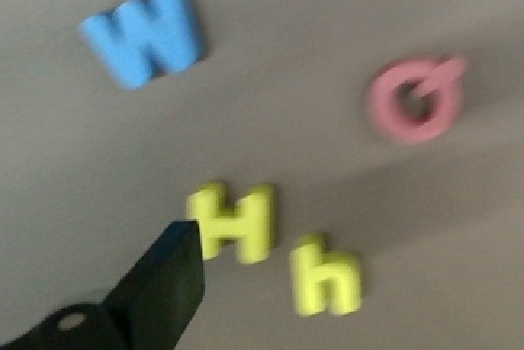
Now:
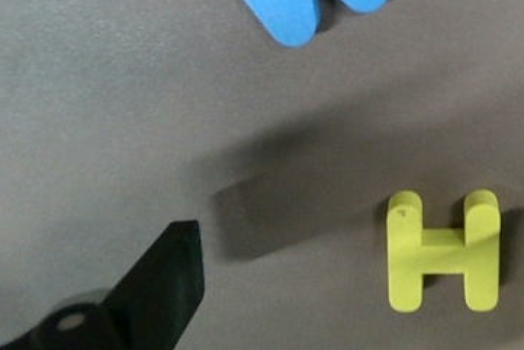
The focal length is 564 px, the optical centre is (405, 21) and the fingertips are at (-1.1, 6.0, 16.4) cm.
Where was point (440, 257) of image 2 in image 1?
[226, 226]
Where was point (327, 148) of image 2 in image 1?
[152, 153]
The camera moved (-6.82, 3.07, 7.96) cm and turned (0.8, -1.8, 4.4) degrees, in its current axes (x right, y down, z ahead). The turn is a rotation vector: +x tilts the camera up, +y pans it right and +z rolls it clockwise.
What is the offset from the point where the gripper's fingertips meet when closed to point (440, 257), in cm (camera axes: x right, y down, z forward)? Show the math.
In image 1: (226, 226)
Lens distortion: small
With the camera's turn undone = (226, 226) rotated by (-0.8, 1.8, -4.4) degrees = (261, 246)
Shift in x = 261 - 440 = -179 px
Pixels from centre = 261 - 405 = -144 px
Depth = (focal length * move right - pixels from centre * move ahead) / shift = (564 * (-6.82) - (-144) * 7.96) / (-179) = (-3846.48 - (-1146.24)) / (-179) = -2700.24 / (-179) = 15.1 cm
Right of the camera = (x - centre x) * depth / focal length = (440 - 405) * 15.1 / 564 = 0.9 cm
Down from the camera = (y - centre y) * depth / focal length = (257 - 21) * 15.1 / 564 = 6.3 cm
Offset = (right, down, depth) - fingertips = (0.9, 6.3, 15.1) - (-1.1, 6.0, 16.4) = (2.0, 0.3, -1.3) cm
Would closing now pinch that exact spot? maybe
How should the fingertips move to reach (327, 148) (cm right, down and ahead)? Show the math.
In image 1: (152, 153)
Lens distortion: small
With the camera's turn undone = (152, 153) rotated by (-0.8, 1.8, -4.4) degrees = (183, 178)
Shift in x = 183 - 327 = -144 px
Pixels from centre = 183 - 405 = -222 px
Depth = (focal length * move right - pixels from centre * move ahead) / shift = (564 * (-6.82) - (-222) * 7.96) / (-144) = (-3846.48 - (-1767.12)) / (-144) = -2079.36 / (-144) = 14.4 cm
Right of the camera = (x - centre x) * depth / focal length = (327 - 405) * 14.4 / 564 = -2.0 cm
Down from the camera = (y - centre y) * depth / focal length = (148 - 21) * 14.4 / 564 = 3.2 cm
Offset = (right, down, depth) - fingertips = (-2.0, 3.2, 14.4) - (-1.1, 6.0, 16.4) = (-0.9, -2.8, -2.0) cm
Would closing now pinch that exact spot? no
